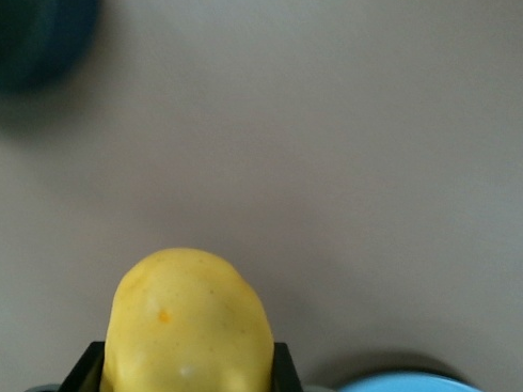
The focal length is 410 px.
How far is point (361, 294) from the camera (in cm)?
34.8
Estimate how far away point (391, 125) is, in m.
0.314
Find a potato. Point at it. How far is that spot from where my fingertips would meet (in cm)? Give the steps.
Where the fingertips would meet: at (191, 362), depth ≈ 16.4 cm
Potato: at (186, 387), depth ≈ 12.6 cm
Forward = object depth - fingertip depth = 12.6 - 16.4 = -3.8 cm
Right of the fingertips ≈ 0.1 cm
Down from the fingertips ≈ -0.6 cm
Total distance = √(forward² + right² + down²) = √((-3.8)² + 0.1² + (-0.6)²) = 3.8 cm
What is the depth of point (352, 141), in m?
0.320
